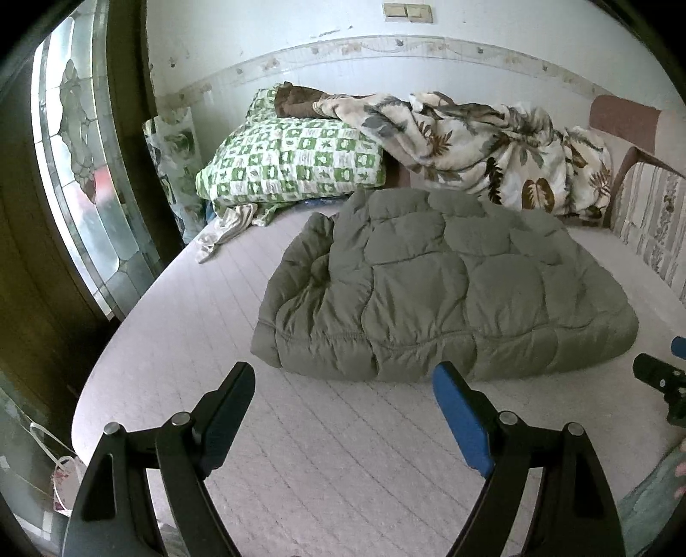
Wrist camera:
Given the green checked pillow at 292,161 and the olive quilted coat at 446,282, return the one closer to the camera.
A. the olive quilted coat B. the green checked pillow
A. the olive quilted coat
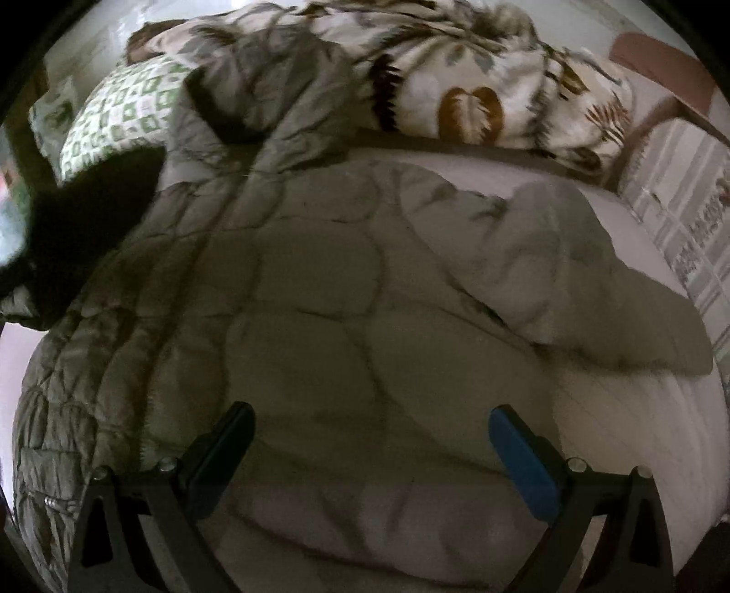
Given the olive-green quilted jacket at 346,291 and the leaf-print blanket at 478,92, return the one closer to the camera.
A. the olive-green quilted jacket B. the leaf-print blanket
A. the olive-green quilted jacket
